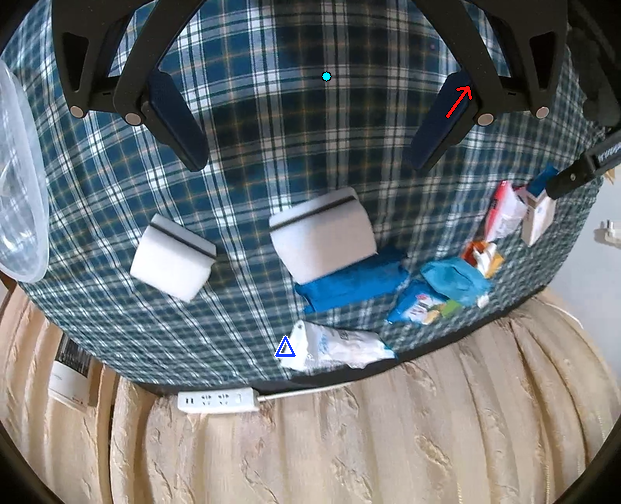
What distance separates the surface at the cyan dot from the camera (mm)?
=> It's roughly 109 mm from the lens.
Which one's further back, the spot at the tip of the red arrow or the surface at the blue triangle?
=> My answer is the surface at the blue triangle.
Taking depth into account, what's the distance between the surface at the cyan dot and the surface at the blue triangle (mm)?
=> It's about 290 mm.
